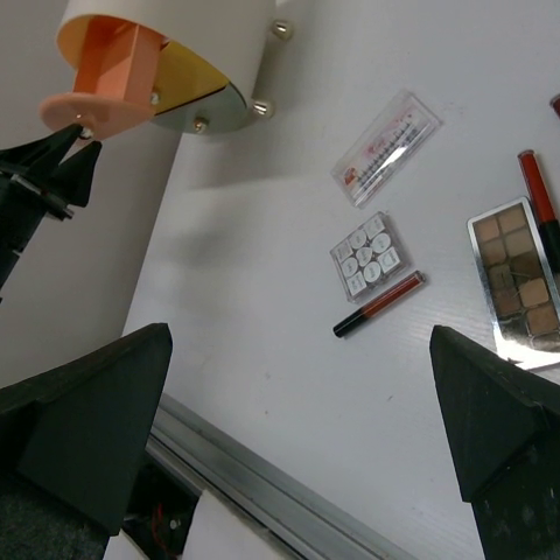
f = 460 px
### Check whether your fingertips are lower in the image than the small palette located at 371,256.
Yes.

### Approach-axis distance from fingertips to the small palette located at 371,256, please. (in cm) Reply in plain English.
Looking down the gripper's axis, the fingertips are behind the small palette located at 371,256 by 22.1 centimeters.

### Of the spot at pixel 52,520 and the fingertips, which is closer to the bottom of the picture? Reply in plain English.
The spot at pixel 52,520 is nearer the bottom of the picture than the fingertips.

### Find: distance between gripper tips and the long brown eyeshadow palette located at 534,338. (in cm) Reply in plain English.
The distance from the fingertips to the long brown eyeshadow palette located at 534,338 is 24.4 centimeters.

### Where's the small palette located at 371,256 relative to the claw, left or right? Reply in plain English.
In this image, the small palette located at 371,256 sits on the gripper's right.

